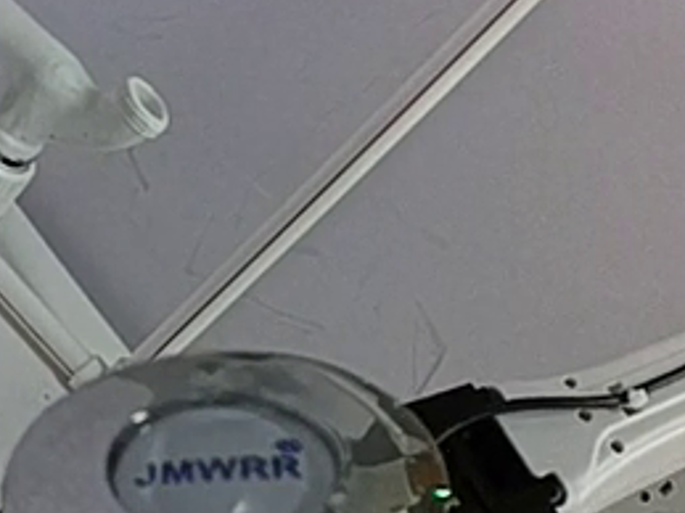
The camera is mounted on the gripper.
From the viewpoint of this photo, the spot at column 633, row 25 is 716 millimeters away.
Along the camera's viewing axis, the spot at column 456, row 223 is 768 millimeters out.
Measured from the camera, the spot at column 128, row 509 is 65 millimeters away.
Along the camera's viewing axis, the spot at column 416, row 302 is 780 millimeters out.
